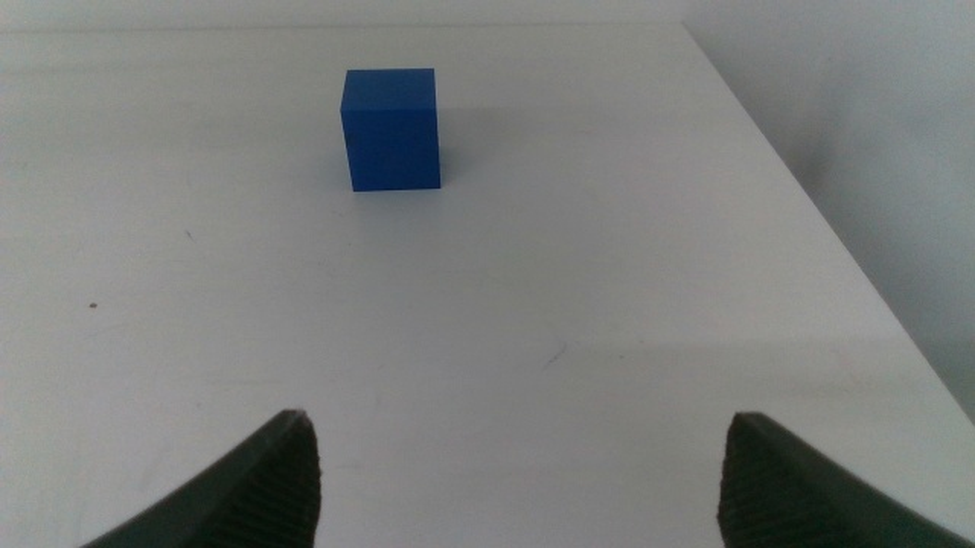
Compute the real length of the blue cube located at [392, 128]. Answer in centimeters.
It's about 7.1 cm long.

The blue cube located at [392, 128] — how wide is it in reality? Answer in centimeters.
5.0 cm wide.

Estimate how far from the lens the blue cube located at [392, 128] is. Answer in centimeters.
I'd estimate 37.0 cm.

